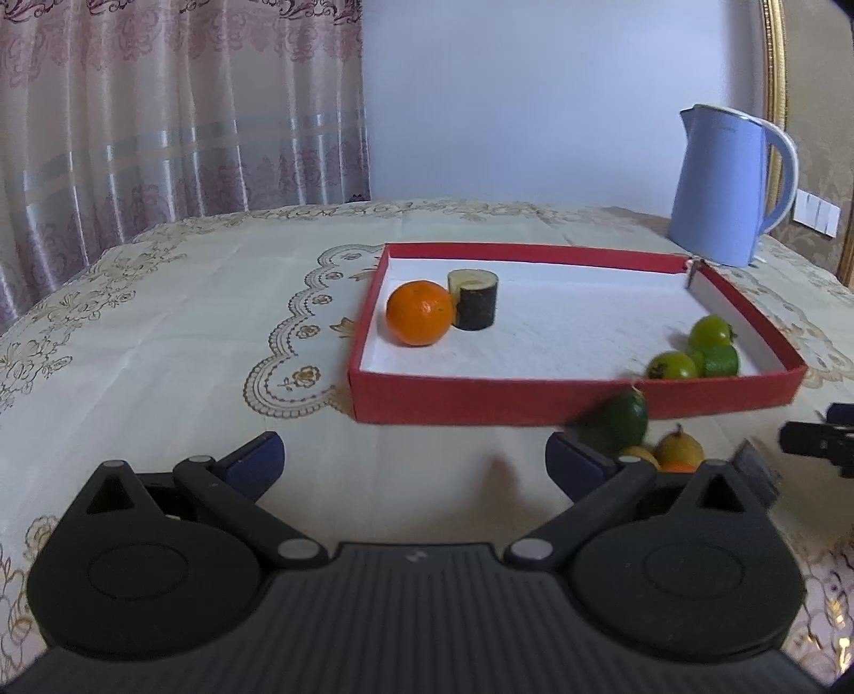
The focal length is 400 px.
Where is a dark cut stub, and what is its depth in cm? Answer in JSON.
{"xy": [473, 299], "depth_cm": 26.6}
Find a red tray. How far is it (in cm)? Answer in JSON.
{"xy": [481, 398], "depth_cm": 19.0}
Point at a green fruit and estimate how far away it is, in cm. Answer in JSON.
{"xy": [617, 420], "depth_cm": 16.7}
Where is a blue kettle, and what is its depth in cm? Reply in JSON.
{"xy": [726, 187], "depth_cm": 40.6}
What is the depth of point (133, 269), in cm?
42.5
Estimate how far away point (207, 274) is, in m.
0.39
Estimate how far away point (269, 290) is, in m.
0.35
